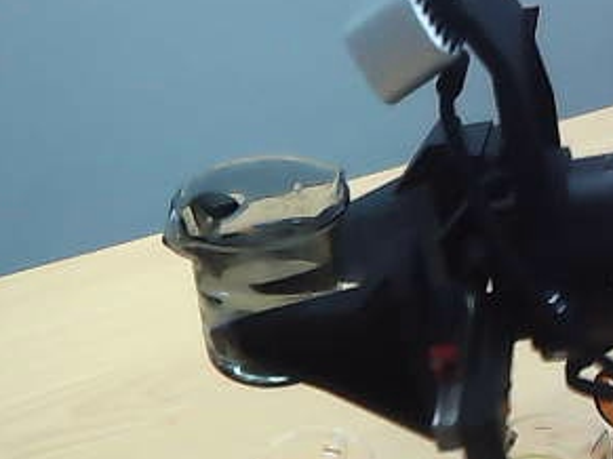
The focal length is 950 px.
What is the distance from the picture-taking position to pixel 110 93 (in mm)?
1320

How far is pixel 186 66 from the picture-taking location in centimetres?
133.6

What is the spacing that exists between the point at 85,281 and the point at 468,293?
54.7 cm

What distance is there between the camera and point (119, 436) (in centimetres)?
60.3

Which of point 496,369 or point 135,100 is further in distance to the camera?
point 135,100

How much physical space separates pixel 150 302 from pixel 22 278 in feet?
0.378

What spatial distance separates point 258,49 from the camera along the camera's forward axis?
1.360 m

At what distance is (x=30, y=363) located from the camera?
671 mm

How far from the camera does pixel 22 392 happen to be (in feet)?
2.109

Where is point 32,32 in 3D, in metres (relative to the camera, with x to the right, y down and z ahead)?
(-0.353, -0.253, 1.248)

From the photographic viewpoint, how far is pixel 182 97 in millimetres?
1355

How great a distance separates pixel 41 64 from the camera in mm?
1271

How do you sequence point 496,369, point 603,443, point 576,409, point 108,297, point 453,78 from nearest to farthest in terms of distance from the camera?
point 496,369, point 453,78, point 603,443, point 576,409, point 108,297

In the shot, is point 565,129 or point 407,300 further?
point 565,129

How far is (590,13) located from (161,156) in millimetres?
684

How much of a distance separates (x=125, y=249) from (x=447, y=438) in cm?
57.7

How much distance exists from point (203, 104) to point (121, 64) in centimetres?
13.1

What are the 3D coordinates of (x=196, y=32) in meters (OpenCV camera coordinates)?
(-0.149, -0.264, 1.319)

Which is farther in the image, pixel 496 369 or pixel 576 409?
pixel 576 409

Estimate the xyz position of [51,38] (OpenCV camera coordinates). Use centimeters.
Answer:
(-33.2, -24.7, 126.0)

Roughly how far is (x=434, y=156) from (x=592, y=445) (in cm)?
31.9

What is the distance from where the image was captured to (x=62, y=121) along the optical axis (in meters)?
1.316

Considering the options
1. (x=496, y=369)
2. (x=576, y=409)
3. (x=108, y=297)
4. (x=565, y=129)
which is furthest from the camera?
(x=565, y=129)
